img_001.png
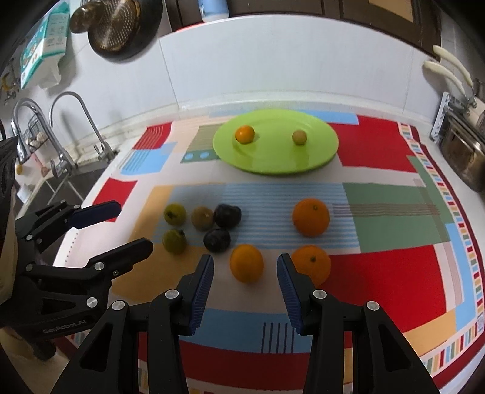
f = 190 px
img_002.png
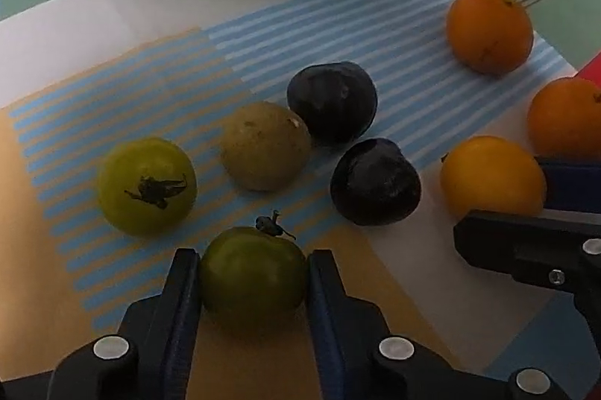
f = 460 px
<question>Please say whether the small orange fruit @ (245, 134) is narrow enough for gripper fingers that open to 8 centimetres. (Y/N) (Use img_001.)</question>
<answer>Y</answer>
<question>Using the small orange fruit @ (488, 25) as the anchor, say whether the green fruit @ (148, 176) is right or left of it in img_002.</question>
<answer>left</answer>
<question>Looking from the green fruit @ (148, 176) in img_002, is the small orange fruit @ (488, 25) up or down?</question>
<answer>up</answer>
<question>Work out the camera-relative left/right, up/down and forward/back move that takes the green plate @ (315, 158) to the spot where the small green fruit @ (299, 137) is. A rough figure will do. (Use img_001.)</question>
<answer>left: 1 centimetre / up: 4 centimetres / forward: 3 centimetres</answer>
